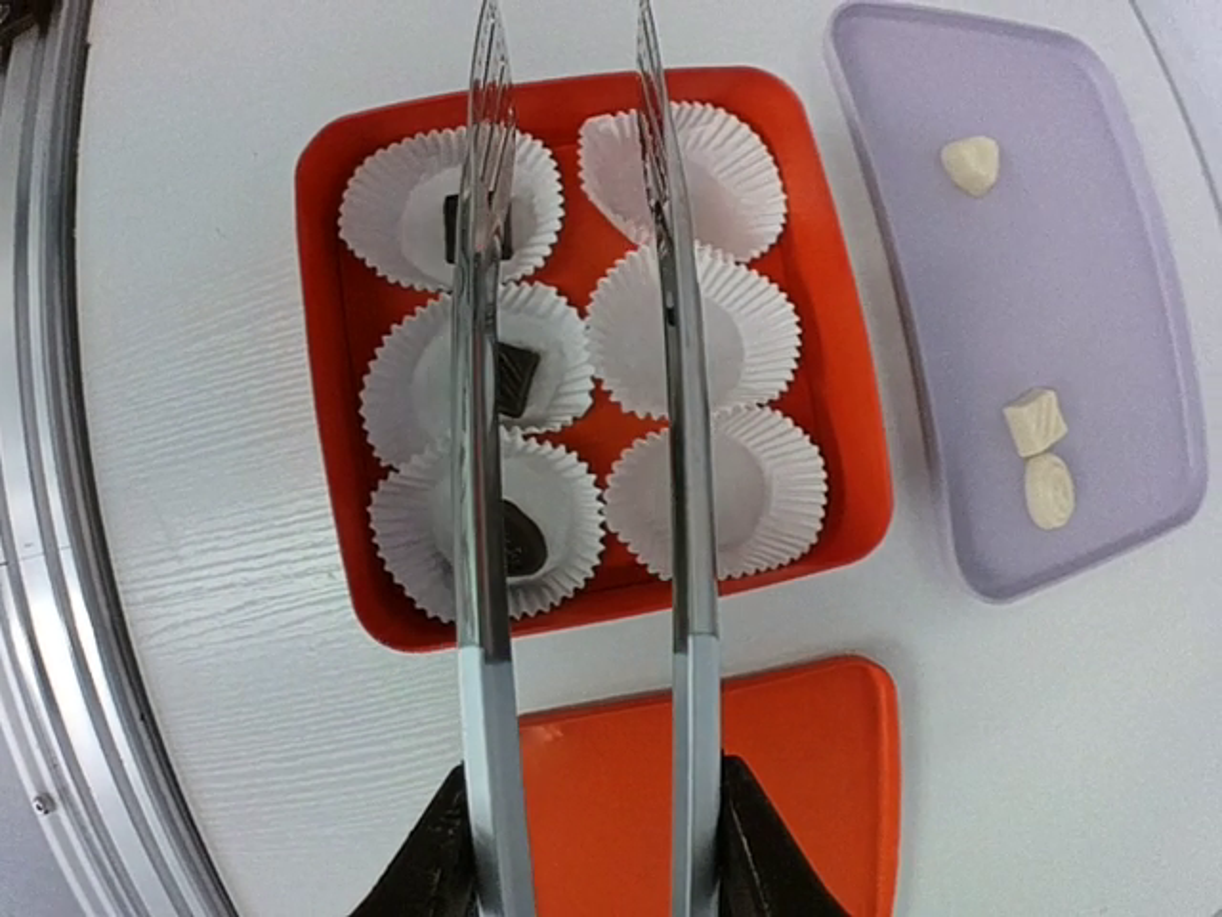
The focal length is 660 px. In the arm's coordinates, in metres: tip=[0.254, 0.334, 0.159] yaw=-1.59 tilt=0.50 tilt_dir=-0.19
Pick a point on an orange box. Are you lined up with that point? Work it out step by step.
Orange box: pixel (354, 306)
Spot straight below the gripper: (561, 629)
Offset right in the image: about -0.080 m
Offset up in the image: about 0.119 m
Image right, in the arm's axes = (cos(yaw), sin(yaw)) = (cos(-1.59), sin(-1.59)) = (-0.019, -1.000)
Image up, in the arm's axes = (-sin(yaw), cos(yaw)) = (1.000, -0.019)
Move = offset right * image right + offset up * image up = -0.080 * (-0.019, -1.000) + 0.119 * (1.000, -0.019) = (0.121, 0.078) m
Target = tip + move = (0.254, 0.334) + (0.121, 0.078) = (0.375, 0.412) m
Distance to move = sqrt(0.121^2 + 0.078^2) = 0.144 m
Lined up (within 0.02 m)? 0.144 >= 0.02, so no
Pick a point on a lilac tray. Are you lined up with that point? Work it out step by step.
Lilac tray: pixel (1041, 281)
Spot straight below the gripper: (561, 629)
Offset right in the image: about 0.248 m
Offset up in the image: about 0.146 m
Image right, in the arm's axes = (cos(yaw), sin(yaw)) = (cos(-1.59), sin(-1.59)) = (-0.019, -1.000)
Image up, in the arm's axes = (-sin(yaw), cos(yaw)) = (1.000, -0.019)
Move = offset right * image right + offset up * image up = 0.248 * (-0.019, -1.000) + 0.146 * (1.000, -0.019) = (0.141, -0.251) m
Target = tip + move = (0.254, 0.334) + (0.141, -0.251) = (0.395, 0.083) m
Distance to move = sqrt(0.141^2 + (-0.251)^2) = 0.288 m
Lined up (within 0.02 m)? 0.288 >= 0.02, so no
